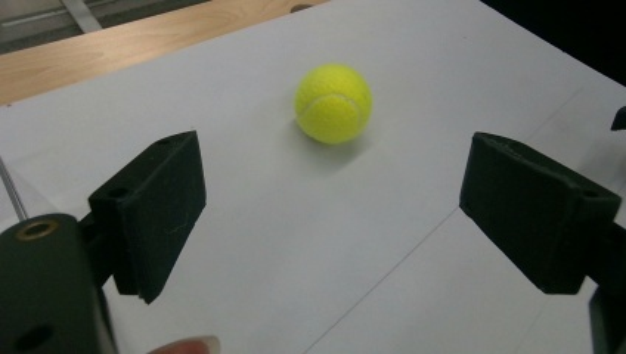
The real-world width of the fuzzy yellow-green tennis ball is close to 6.1 cm.
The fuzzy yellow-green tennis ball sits 24.5 cm from the camera.
